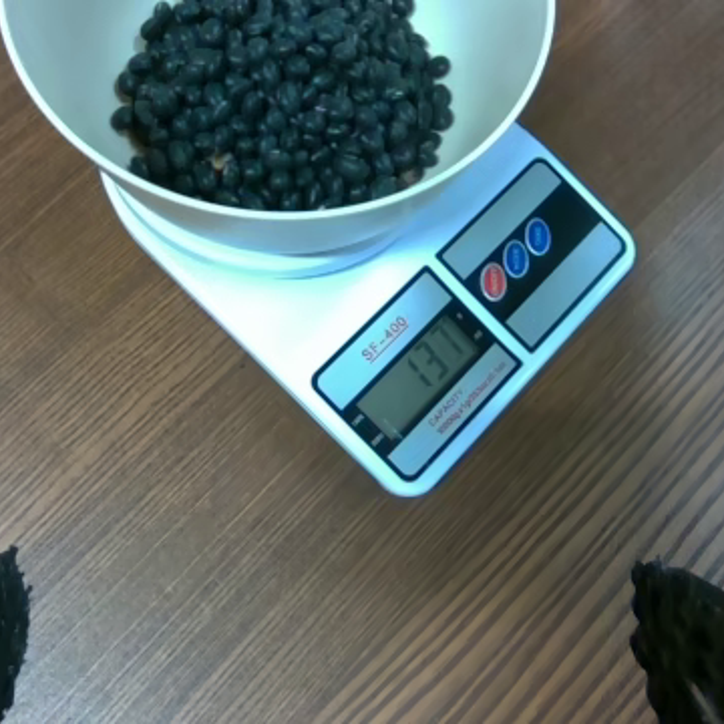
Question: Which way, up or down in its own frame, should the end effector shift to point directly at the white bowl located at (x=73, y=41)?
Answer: Move the gripper up.

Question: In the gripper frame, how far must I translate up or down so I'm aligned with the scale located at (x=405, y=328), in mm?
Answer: The up/down offset of the scale located at (x=405, y=328) from the tool axis, in the gripper frame, is 29 mm down.

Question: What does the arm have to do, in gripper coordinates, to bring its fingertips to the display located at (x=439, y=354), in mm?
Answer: Shift 37 mm to the right, 38 mm down and 164 mm forward.

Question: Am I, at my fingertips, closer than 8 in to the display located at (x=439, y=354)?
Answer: Yes

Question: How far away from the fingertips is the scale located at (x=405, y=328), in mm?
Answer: Looks like 172 mm.

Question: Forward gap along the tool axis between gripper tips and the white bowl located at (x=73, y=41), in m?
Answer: It's 0.176 m.

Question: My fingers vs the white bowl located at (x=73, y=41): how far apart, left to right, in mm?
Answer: 93 mm to the left, more or less.

